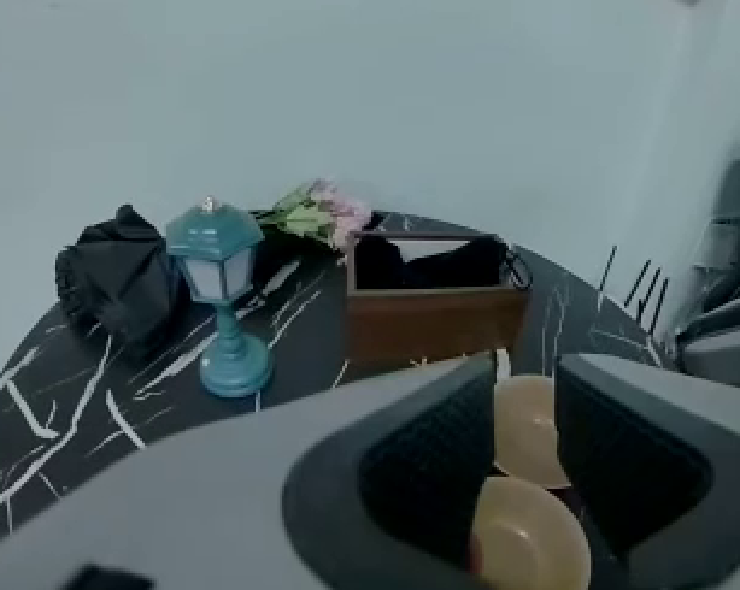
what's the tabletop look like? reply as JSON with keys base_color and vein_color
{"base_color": "black", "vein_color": "white"}
Checking: how far is the point at (664, 42) from my camera right now (millimetres)? Just the number.
533
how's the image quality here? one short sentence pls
It's a bit soft and low-res, with a cool bluish cast.
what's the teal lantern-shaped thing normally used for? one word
lighting
